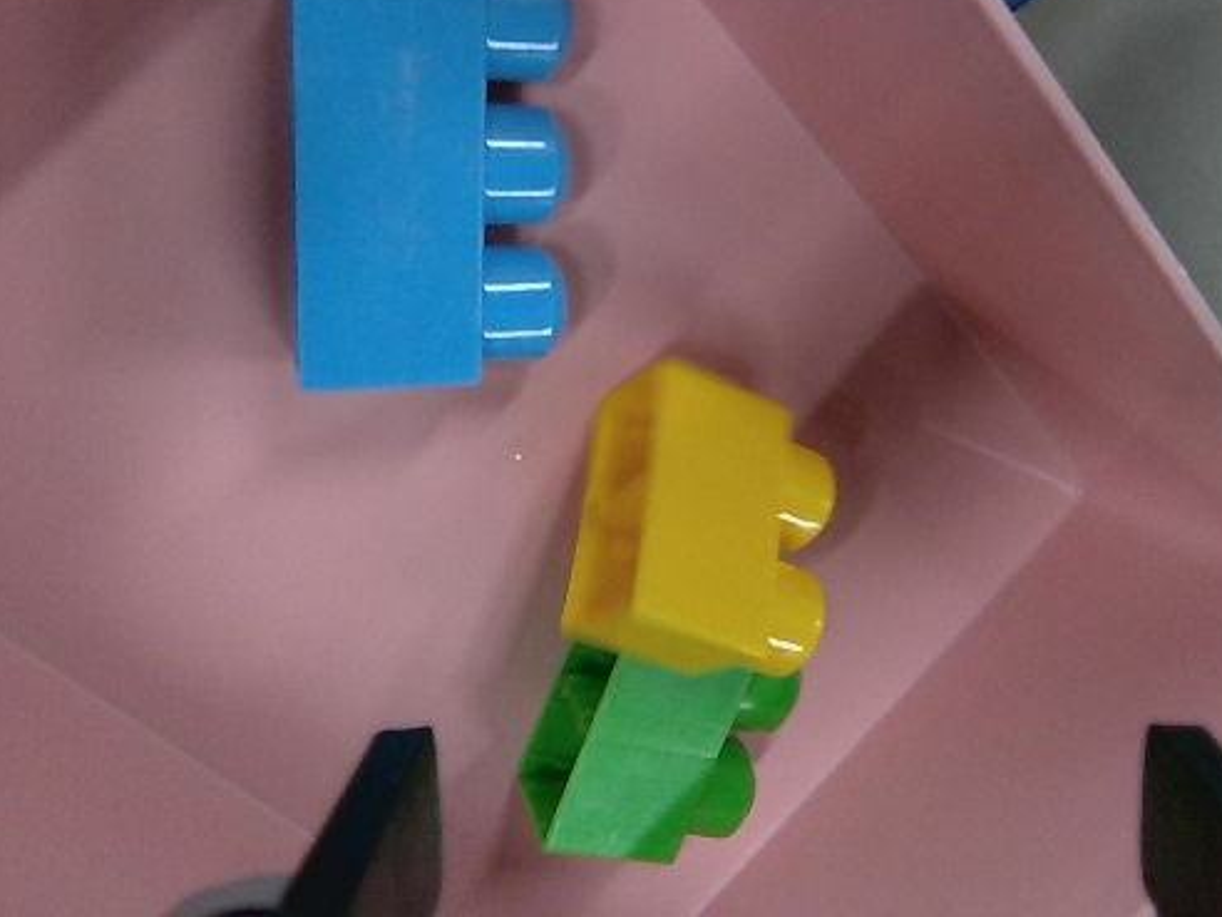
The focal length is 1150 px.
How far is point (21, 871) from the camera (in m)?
0.216
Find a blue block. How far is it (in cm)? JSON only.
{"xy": [411, 16], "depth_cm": 22.9}
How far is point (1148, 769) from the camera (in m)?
0.143
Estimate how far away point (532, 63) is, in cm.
24.5
